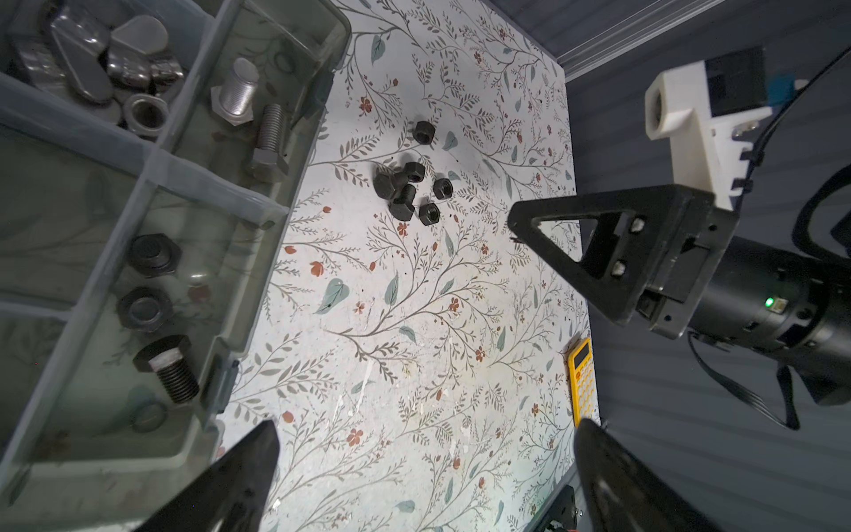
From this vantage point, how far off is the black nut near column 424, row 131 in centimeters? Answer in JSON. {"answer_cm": 31.0}
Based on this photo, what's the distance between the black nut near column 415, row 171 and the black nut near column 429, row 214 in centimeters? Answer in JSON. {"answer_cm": 5.0}
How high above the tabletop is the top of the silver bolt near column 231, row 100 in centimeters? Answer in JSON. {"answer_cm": 5.4}
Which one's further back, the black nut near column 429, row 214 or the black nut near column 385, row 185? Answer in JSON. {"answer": "black nut near column 429, row 214"}
